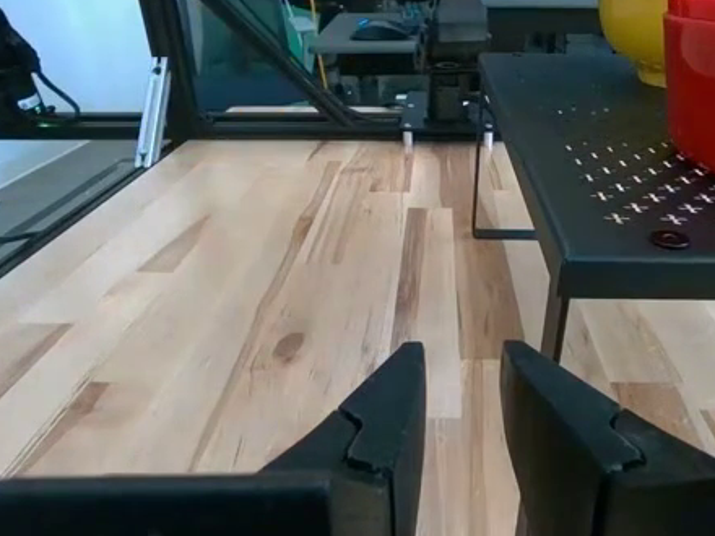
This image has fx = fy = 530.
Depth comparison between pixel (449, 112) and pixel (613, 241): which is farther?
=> pixel (449, 112)
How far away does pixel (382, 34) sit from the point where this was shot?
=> 1185 millimetres
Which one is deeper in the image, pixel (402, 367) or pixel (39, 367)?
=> pixel (39, 367)
